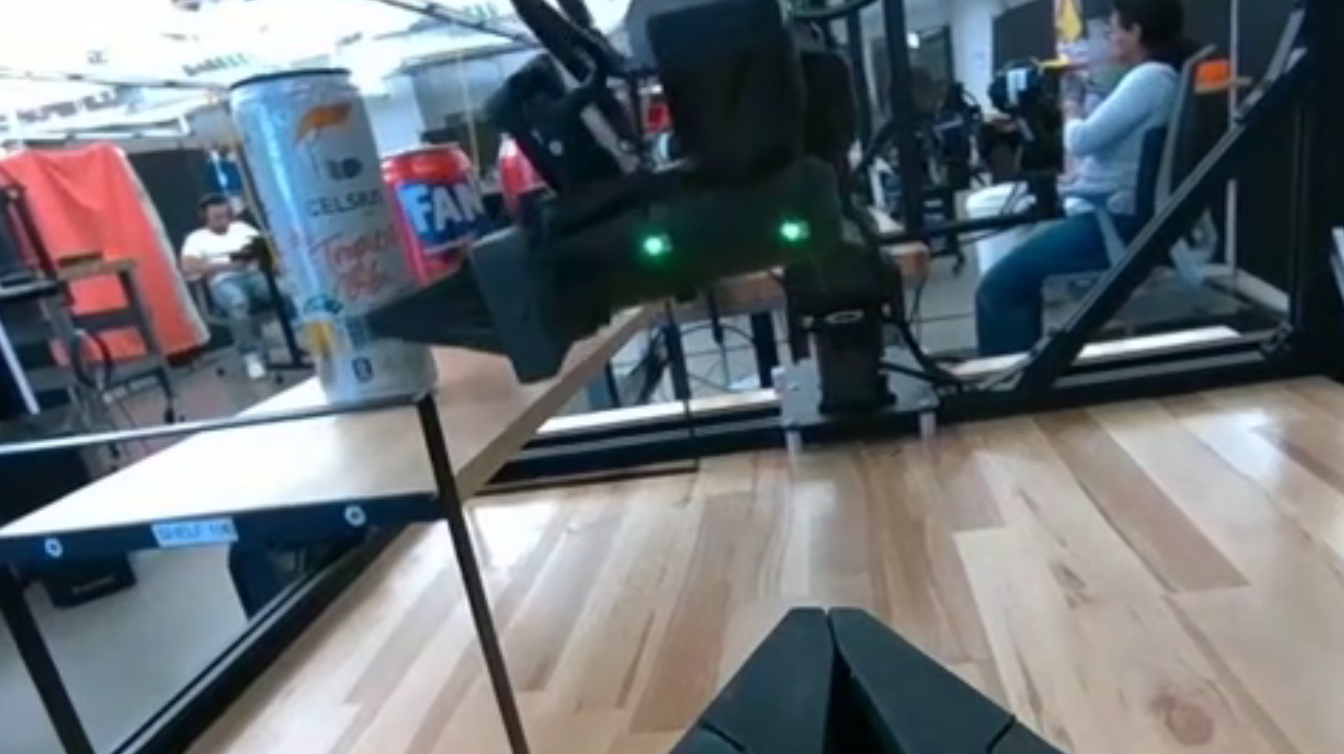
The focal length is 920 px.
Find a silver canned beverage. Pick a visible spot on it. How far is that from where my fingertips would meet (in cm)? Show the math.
Where the fingertips would meet: pixel (834, 653), depth ~ 11.0 cm
Silver canned beverage: pixel (299, 106), depth ~ 39.5 cm
Forward = object depth - fingertip depth = 39.5 - 11.0 = 28.5 cm
Right of the fingertips ~ -20.5 cm
Down from the fingertips ~ -18.7 cm
Straight-line distance = sqrt(forward**2 + right**2 + down**2) = sqrt(28.5**2 + (-20.5)**2 + (-18.7)**2) = 39.8 cm
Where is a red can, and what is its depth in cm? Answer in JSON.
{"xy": [432, 174], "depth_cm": 56.7}
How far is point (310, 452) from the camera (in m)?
0.398
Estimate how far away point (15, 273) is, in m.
3.649
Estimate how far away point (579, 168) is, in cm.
38.1
